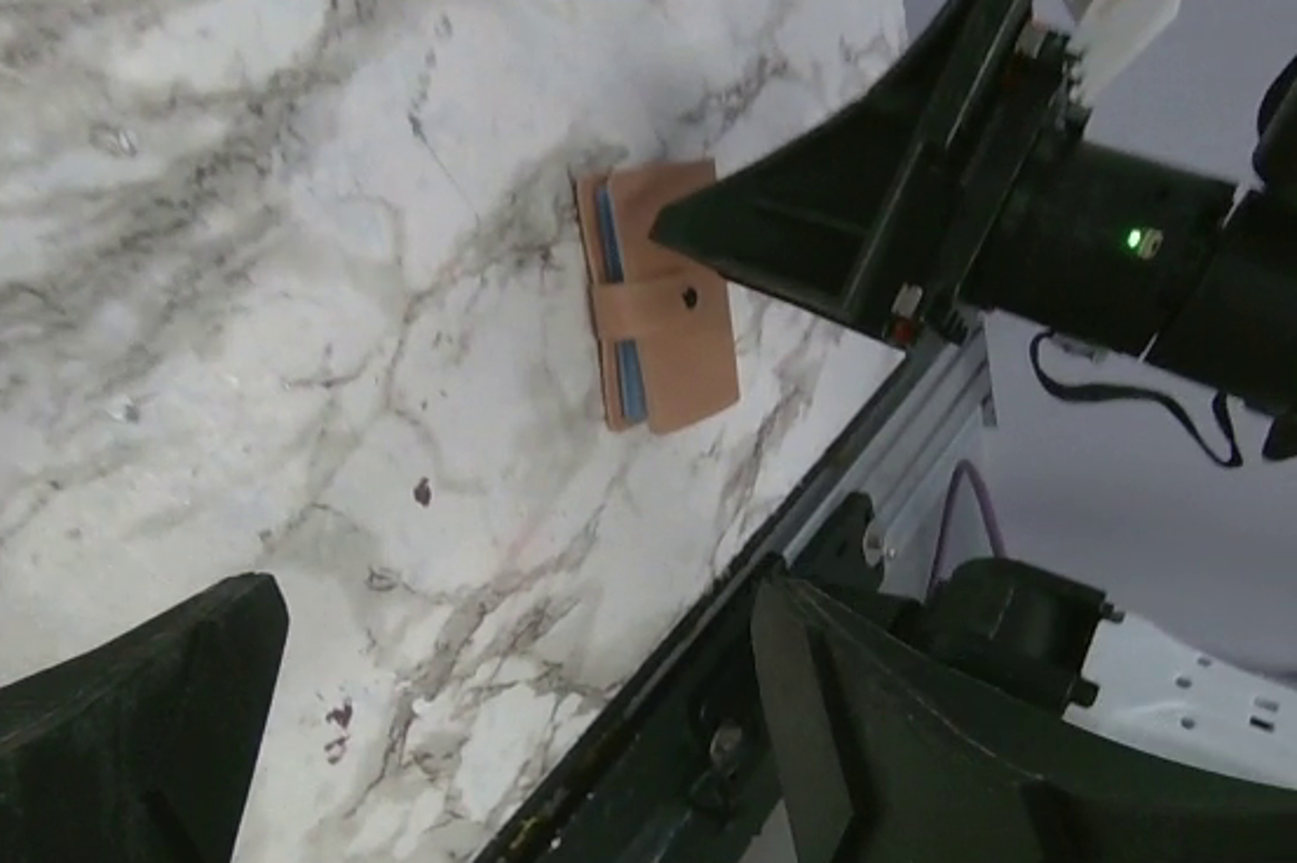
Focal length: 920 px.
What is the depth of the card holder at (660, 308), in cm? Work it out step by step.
Actual size ≈ 10.9 cm
Opposite edges: (643, 168), (673, 429)
Apparent size = sqrt((673 - 643)^2 + (429 - 168)^2) = 263 px
Distance from the camera = focal length * actual size / apparent size = 920 * 10.9 / 263 = 38.1 cm
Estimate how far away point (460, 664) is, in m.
0.34
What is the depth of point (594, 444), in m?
0.38
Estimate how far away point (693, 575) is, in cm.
44.6
